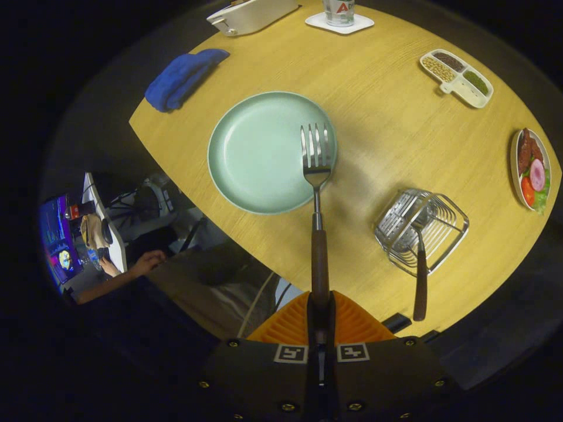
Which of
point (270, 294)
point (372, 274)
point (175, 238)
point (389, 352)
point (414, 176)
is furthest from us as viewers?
point (175, 238)

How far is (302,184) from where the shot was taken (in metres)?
0.27

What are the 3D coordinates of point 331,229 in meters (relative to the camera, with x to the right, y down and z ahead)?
(0.074, 0.032, 0.282)

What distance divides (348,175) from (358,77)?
201 mm

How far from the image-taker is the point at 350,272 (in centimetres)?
28.2

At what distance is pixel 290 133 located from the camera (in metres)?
0.27

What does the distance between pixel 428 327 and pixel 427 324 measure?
1.5 cm

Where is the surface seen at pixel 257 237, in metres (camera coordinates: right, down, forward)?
(-0.043, 0.051, 0.324)

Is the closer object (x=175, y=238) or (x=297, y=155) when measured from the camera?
(x=297, y=155)

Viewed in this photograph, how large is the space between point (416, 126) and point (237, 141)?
0.933 ft

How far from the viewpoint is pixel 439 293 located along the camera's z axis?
0.23 meters

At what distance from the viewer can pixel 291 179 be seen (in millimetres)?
281

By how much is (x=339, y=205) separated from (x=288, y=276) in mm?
167

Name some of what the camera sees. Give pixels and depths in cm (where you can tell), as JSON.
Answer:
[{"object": "brown handle", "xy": [420, 281], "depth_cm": 15.2}, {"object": "pale green plate", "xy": [254, 152], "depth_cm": 29.3}, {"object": "blue cloth", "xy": [180, 79]}, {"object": "fork", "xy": [316, 176]}, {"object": "white box", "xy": [251, 14]}, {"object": "wire cutlery holder", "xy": [441, 220]}]

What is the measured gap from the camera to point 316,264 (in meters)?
0.14

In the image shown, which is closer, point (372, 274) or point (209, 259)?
point (372, 274)

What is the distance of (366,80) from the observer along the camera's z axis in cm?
22.1

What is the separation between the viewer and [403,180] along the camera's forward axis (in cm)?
23.4
